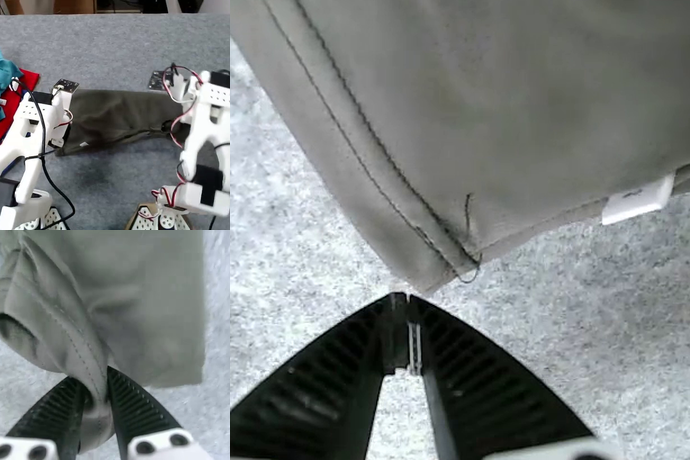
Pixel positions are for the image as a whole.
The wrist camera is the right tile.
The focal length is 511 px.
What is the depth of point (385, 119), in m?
0.138
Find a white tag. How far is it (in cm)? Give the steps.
Position in the image: (636, 198)
Edge pixels: (601, 215), (672, 188)
Span in pixels = sqrt((672 - 601)^2 + (215 - 188)^2) = 76 px
Actual span ≈ 2.0 cm
Depth = focal length * actual span / span in pixels = 511 * 2.0 / 76 = 13.4 cm
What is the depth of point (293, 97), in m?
0.133
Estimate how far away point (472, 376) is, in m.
0.099
